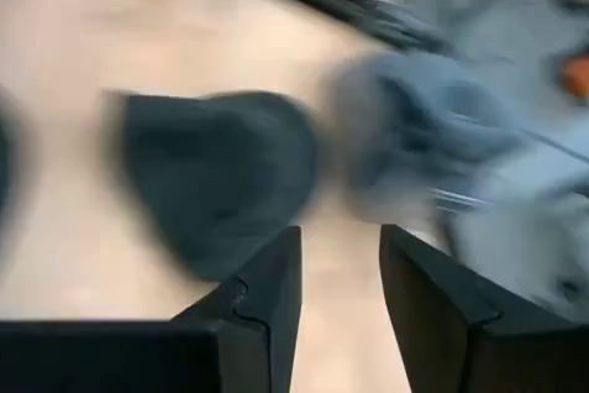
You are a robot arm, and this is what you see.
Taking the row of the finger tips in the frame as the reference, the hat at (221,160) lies above it.
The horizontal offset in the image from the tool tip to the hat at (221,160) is 76 mm left.
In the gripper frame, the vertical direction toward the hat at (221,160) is down.
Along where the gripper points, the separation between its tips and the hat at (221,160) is 216 mm.
